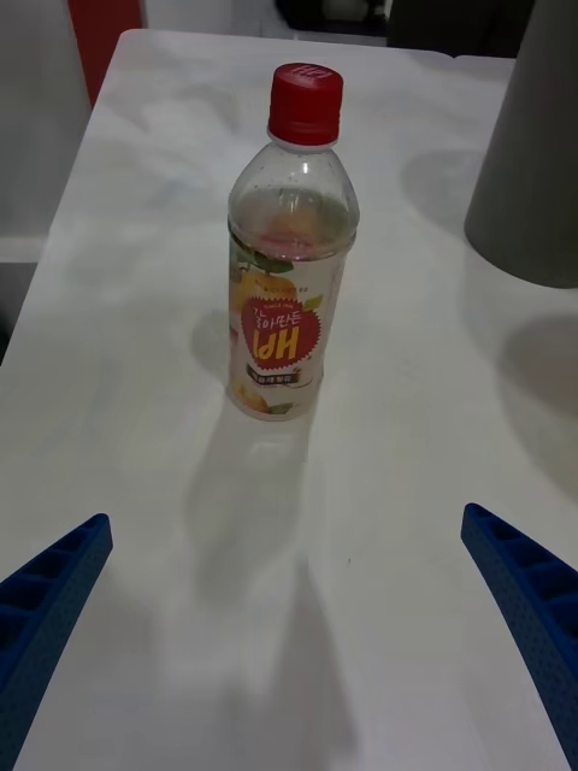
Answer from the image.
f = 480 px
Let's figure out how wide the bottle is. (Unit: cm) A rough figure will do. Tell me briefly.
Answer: It measures about 6 cm.
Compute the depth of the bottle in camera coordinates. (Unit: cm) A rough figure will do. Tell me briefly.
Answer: 22 cm.
